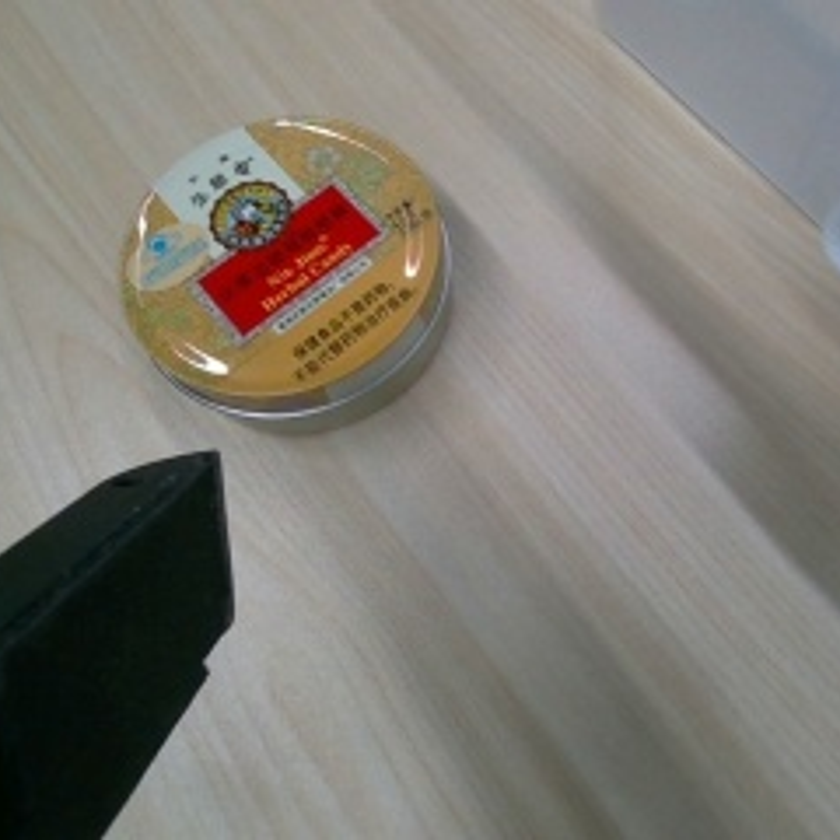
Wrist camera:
For my lab report, what is the width of the round gold candy tin?
A. 2.2 centimetres B. 6.9 centimetres C. 12.1 centimetres D. 3.9 centimetres
B

How far is the round gold candy tin from where the picture was taken?
A. 8.9 centimetres B. 16.3 centimetres C. 29.7 centimetres D. 4.9 centimetres
B

